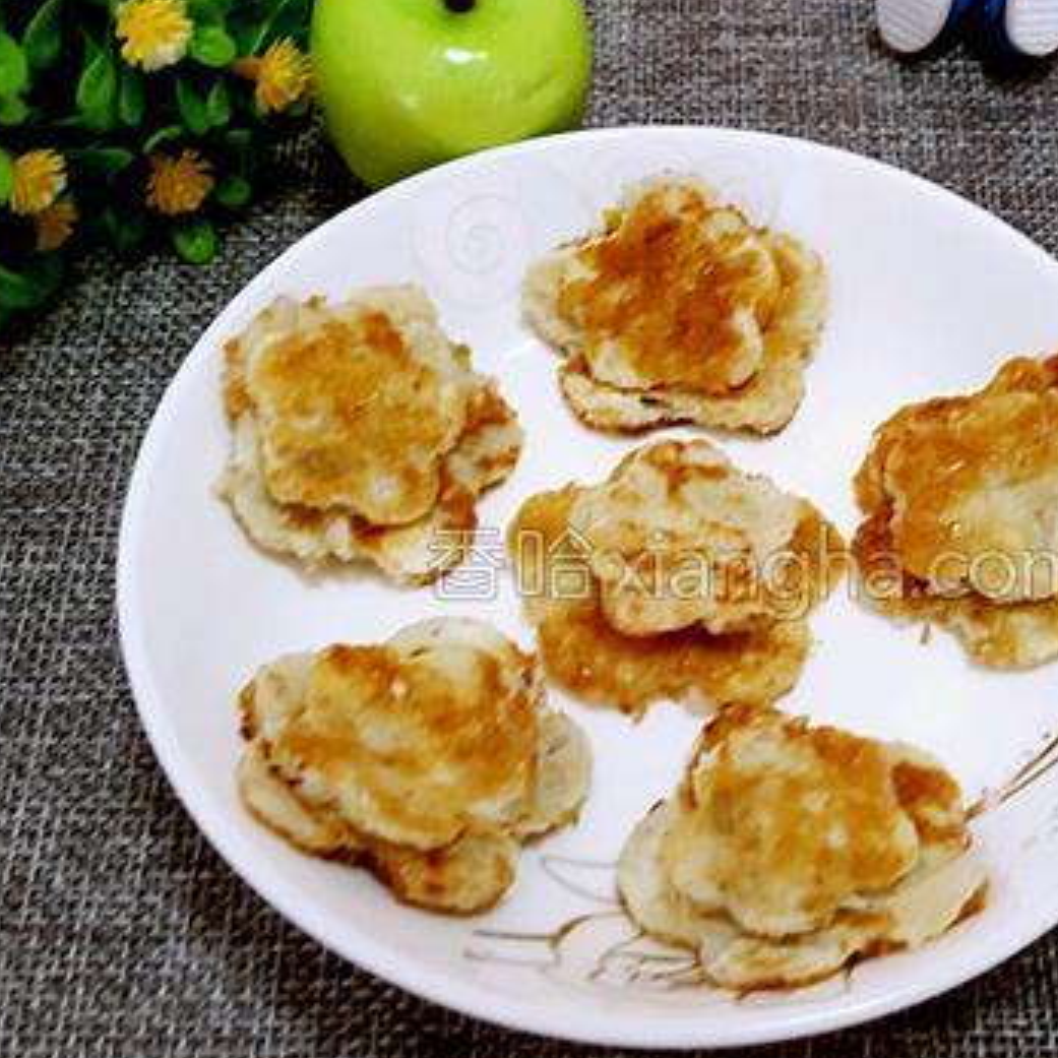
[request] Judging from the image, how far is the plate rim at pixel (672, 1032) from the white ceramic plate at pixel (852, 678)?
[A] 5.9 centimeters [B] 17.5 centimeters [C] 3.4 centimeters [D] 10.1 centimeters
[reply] D
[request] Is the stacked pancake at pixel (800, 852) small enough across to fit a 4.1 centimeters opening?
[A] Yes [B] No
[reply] B
